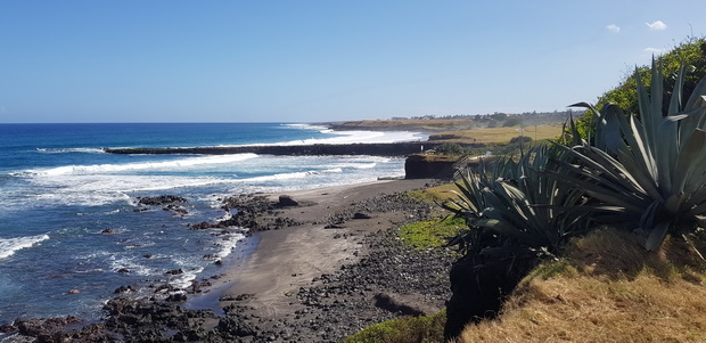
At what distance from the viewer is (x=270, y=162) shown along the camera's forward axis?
62.5m

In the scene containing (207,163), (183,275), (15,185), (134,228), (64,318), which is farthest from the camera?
(207,163)

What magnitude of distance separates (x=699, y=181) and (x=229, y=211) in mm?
26190

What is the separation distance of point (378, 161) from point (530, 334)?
59205 mm

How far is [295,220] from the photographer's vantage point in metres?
26.2

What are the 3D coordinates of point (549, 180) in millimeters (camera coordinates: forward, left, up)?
(6508, -2131, -99)

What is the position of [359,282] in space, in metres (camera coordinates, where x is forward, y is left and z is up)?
(14.89, -0.16, -2.74)

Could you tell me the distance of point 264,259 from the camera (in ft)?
64.0

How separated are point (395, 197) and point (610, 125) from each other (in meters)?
23.4

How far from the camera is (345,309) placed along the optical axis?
42.8ft

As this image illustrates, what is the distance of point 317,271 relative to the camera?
17016 millimetres

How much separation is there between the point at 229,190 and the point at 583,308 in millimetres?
34949

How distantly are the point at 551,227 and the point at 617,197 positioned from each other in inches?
27.3

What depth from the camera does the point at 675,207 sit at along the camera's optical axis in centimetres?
564

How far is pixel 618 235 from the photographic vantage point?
5.66 meters

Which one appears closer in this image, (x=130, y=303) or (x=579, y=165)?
(x=579, y=165)

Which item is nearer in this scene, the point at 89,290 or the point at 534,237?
the point at 534,237

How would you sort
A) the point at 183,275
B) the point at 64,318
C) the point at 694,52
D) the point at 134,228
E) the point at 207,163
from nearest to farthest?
the point at 694,52 < the point at 64,318 < the point at 183,275 < the point at 134,228 < the point at 207,163

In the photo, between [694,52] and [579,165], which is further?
[694,52]

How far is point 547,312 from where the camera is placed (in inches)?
182

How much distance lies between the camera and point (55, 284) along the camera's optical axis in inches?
656

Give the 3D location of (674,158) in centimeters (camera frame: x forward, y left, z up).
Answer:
(575, -308, 12)

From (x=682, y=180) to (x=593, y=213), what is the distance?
1.00m
